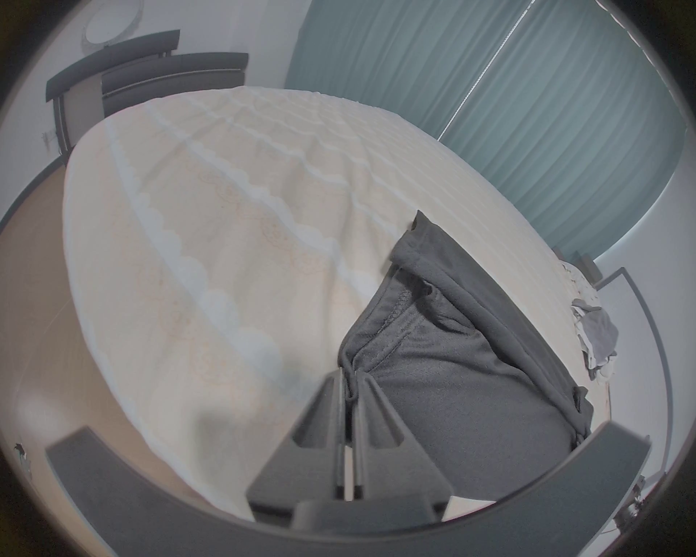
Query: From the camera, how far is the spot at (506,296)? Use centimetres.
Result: around 18.2 centimetres
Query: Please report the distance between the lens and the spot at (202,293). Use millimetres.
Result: around 84 millimetres
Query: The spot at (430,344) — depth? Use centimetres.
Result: around 11.4 centimetres
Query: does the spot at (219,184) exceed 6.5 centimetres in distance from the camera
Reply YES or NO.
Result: YES
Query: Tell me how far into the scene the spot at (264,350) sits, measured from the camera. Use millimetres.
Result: around 84 millimetres
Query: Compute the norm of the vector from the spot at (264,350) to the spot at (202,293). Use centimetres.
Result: around 4.5 centimetres
